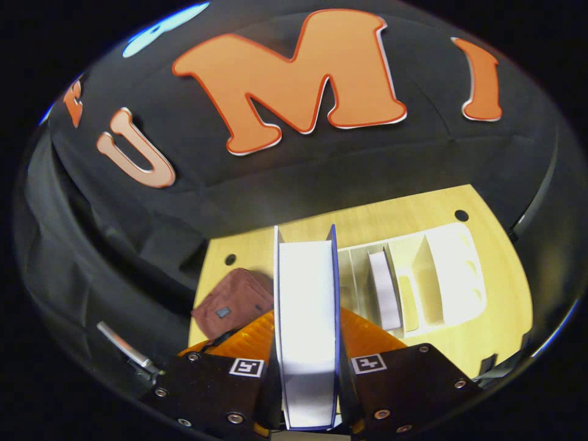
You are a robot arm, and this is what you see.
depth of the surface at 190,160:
0.393 m.
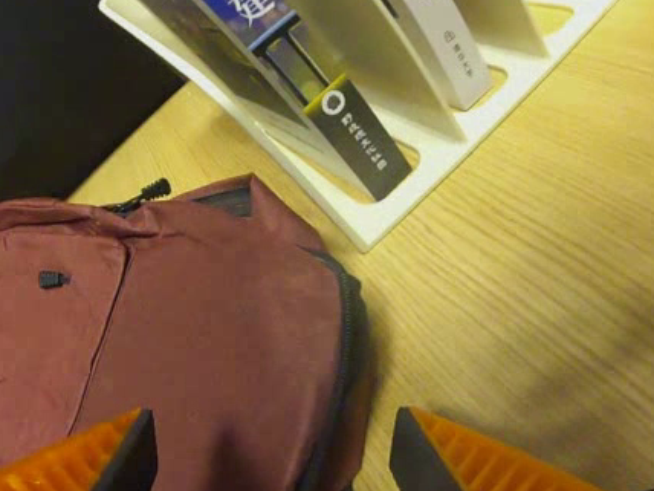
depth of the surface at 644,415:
0.135 m.
